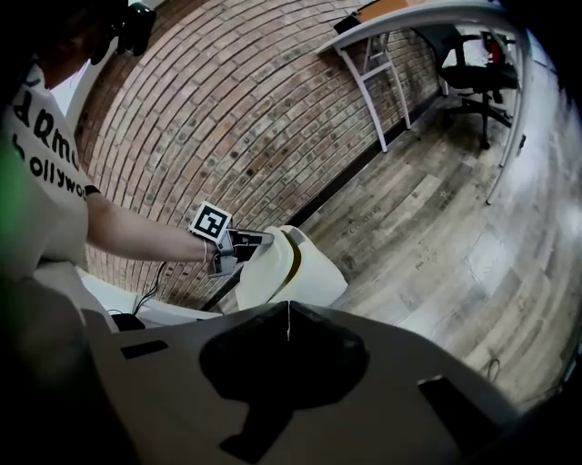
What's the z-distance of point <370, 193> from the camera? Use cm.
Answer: 72.8 centimeters
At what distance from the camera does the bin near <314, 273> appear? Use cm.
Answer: 36.1 centimeters
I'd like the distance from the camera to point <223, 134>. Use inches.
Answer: 19.6 inches
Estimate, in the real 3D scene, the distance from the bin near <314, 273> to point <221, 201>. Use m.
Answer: 0.618 meters
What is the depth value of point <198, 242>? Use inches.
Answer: 9.8 inches
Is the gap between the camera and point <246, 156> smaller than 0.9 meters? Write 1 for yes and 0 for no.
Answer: 1
